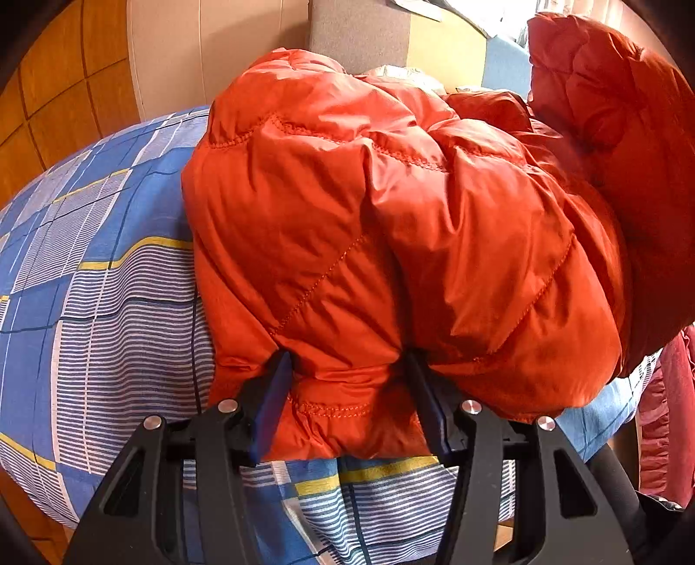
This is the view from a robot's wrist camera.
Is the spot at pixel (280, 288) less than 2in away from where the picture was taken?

no

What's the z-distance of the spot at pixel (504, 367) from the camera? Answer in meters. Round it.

0.09m

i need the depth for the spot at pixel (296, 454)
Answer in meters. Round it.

0.10m

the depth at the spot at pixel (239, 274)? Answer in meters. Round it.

0.10m

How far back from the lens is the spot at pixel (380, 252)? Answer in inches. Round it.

4in

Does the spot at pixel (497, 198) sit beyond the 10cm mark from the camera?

no

